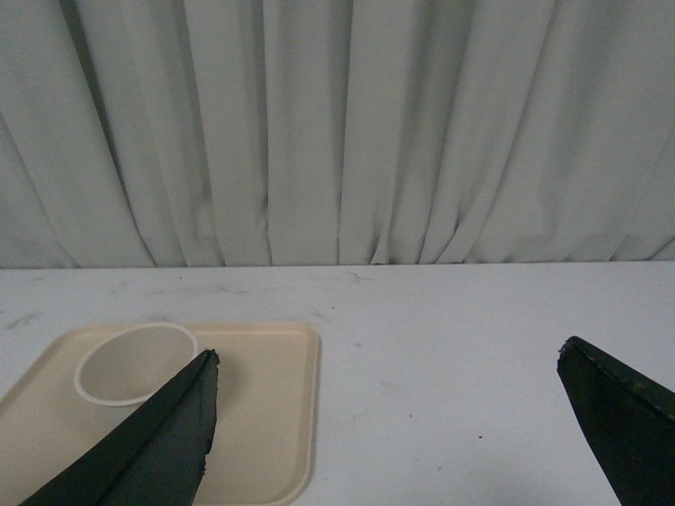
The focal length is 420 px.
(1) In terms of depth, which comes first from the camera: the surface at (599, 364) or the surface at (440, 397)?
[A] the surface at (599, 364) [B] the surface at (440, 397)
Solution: [A]
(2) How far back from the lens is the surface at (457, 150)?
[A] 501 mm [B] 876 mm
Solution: [A]
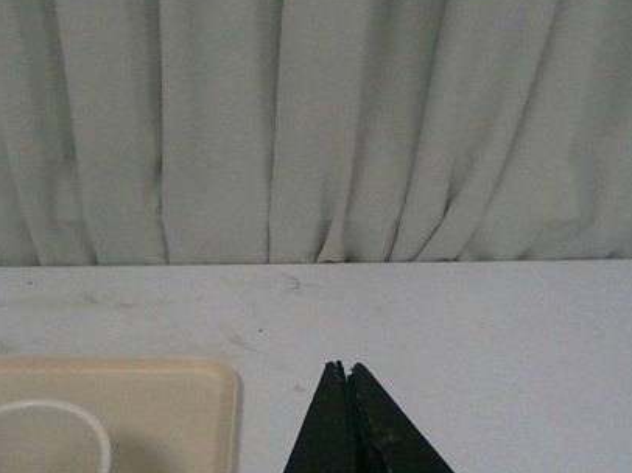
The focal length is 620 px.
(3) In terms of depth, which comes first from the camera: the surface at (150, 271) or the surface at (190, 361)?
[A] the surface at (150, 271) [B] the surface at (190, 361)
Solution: [B]
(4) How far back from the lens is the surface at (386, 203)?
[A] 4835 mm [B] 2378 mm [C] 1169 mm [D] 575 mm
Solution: [D]
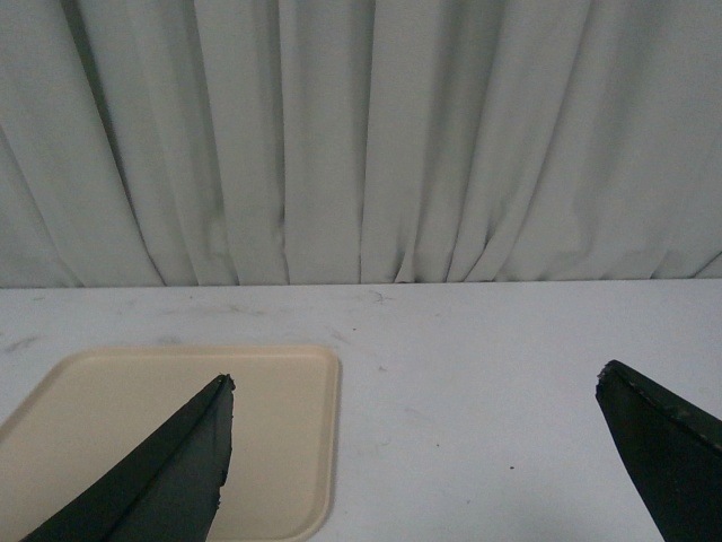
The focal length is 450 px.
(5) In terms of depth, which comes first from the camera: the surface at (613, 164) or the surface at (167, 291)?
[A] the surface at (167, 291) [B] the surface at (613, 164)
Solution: [B]
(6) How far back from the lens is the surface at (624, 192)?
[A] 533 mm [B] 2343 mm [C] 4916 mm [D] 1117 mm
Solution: [A]
